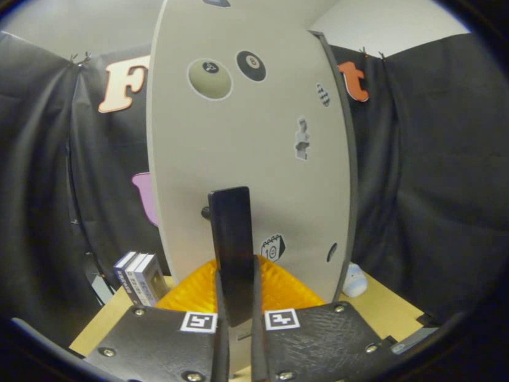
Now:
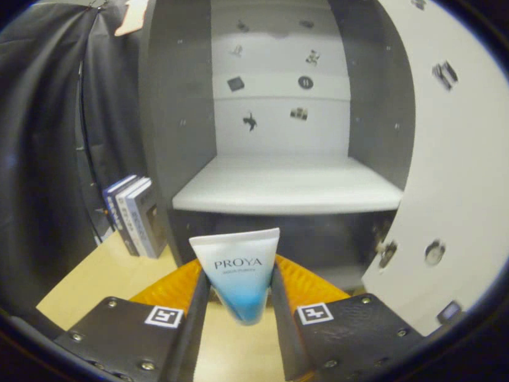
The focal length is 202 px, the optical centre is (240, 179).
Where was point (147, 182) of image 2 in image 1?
[146, 257]
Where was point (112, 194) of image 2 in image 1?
[122, 268]
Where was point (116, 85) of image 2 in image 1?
[104, 167]
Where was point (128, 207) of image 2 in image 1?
[136, 278]
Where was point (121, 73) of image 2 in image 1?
[108, 156]
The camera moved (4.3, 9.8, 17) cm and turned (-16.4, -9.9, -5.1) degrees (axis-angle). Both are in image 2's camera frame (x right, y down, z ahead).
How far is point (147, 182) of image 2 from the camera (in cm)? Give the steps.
In image 1: (146, 257)
Lens distortion: too large to triangulate
Estimated depth ≈ 56.5 cm
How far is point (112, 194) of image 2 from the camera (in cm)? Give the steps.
In image 1: (122, 268)
Lens distortion: too large to triangulate
Estimated depth ≈ 46.1 cm
